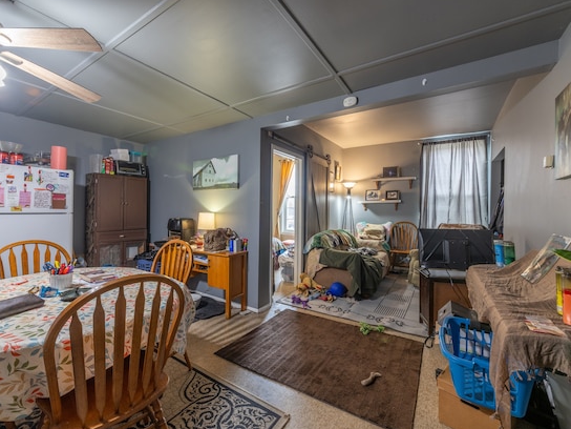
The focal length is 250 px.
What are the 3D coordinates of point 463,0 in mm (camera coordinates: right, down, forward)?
(968, -1157, 1265)

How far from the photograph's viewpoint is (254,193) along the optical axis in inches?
122

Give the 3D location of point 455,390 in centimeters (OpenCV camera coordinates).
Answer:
(96, 99, 134)

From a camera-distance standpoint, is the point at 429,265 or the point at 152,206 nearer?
the point at 429,265

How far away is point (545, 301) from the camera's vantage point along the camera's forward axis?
1112 millimetres

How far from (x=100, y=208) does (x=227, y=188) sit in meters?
1.80

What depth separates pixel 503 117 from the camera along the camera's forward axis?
3018 mm

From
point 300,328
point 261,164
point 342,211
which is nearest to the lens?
point 300,328

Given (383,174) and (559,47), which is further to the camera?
(383,174)

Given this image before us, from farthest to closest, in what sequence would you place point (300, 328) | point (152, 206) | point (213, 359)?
point (152, 206), point (300, 328), point (213, 359)

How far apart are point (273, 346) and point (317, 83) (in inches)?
95.2

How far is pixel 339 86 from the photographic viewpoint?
2267 millimetres

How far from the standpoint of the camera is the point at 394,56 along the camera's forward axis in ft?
5.85

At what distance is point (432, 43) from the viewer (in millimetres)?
1622

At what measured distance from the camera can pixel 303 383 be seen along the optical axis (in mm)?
1782

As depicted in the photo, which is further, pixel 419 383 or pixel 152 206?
pixel 152 206

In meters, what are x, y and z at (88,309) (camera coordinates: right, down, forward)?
(-0.94, 0.46, 1.27)

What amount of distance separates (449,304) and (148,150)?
4.73 meters

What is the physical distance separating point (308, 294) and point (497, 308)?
2588 millimetres

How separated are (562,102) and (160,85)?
3029mm

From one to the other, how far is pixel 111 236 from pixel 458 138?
588 centimetres

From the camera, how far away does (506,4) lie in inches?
50.2

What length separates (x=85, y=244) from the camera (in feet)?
12.4
